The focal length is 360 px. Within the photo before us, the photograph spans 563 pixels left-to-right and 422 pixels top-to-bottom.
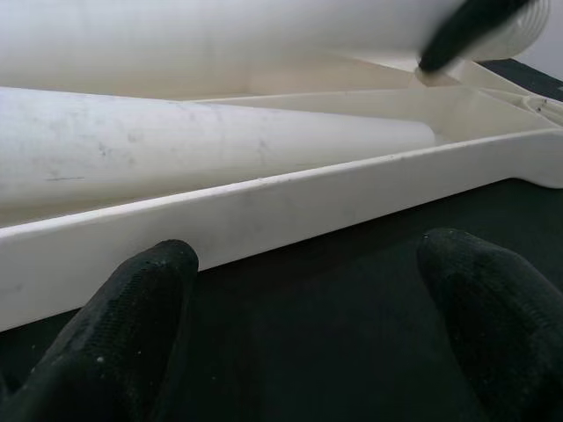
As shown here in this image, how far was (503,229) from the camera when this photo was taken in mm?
187

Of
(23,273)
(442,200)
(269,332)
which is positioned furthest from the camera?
(442,200)

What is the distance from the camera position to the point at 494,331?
0.068 meters

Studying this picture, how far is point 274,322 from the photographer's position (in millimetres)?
126

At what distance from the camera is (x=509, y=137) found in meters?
0.172

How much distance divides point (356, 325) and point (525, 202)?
153 millimetres

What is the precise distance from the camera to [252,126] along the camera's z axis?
0.145 meters

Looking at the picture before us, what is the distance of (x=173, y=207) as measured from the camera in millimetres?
96

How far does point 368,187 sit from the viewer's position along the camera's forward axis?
137 millimetres

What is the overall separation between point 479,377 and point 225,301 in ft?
0.271

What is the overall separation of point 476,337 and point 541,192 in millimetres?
199

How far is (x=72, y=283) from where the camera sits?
9.5 centimetres

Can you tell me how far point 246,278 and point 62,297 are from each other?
0.197ft

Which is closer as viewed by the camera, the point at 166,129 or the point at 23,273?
the point at 23,273

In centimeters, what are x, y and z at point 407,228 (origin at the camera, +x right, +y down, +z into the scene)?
(5.8, 0.9, 16.9)

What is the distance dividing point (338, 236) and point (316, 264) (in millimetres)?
18

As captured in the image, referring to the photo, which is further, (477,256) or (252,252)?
(252,252)

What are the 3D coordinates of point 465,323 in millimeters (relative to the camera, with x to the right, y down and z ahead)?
(39, 24, 76)

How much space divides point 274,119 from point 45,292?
0.103 metres

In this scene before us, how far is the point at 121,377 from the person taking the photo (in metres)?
0.060

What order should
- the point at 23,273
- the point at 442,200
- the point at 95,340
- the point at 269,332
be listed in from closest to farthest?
the point at 95,340 < the point at 23,273 < the point at 269,332 < the point at 442,200

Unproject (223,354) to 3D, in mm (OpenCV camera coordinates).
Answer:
(-19, 46, 114)

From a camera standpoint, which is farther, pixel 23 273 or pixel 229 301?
pixel 229 301
